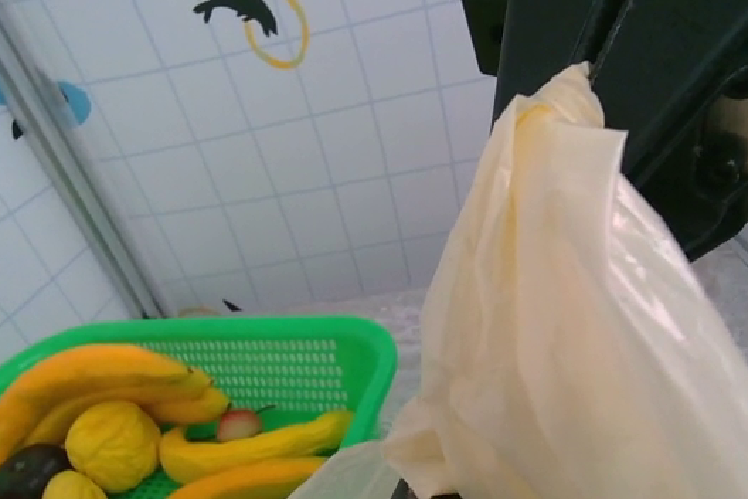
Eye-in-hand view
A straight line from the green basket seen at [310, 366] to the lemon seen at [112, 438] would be 16.6 centimetres long.
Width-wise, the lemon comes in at 7.4 centimetres.
